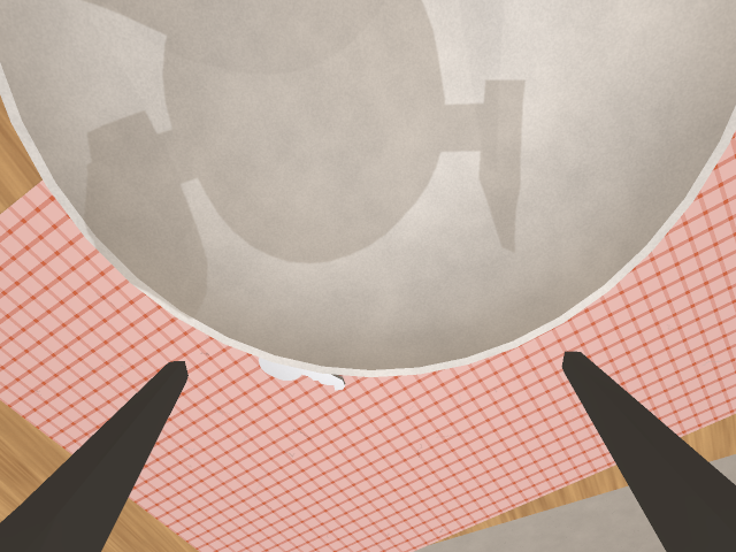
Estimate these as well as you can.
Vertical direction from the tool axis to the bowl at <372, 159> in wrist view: up
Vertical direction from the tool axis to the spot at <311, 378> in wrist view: down
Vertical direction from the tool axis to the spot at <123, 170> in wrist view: up
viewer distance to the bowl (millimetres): 163
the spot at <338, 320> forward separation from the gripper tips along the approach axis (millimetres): 41
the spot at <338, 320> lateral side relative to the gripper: left
